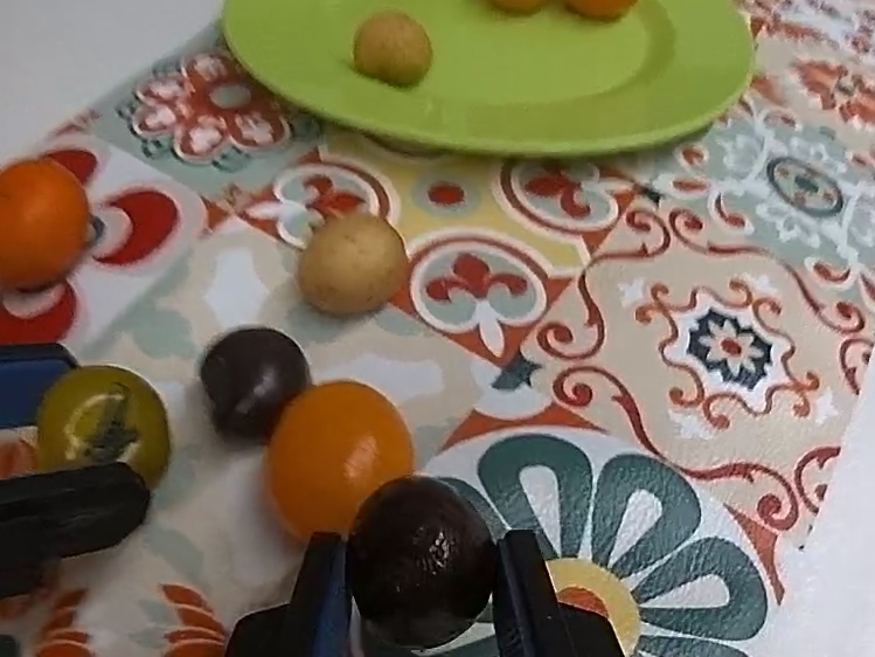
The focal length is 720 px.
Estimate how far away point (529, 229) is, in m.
0.219
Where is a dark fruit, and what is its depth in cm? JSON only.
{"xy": [421, 560], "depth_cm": 11.2}
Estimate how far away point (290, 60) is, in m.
0.243
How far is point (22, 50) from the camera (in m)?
0.289
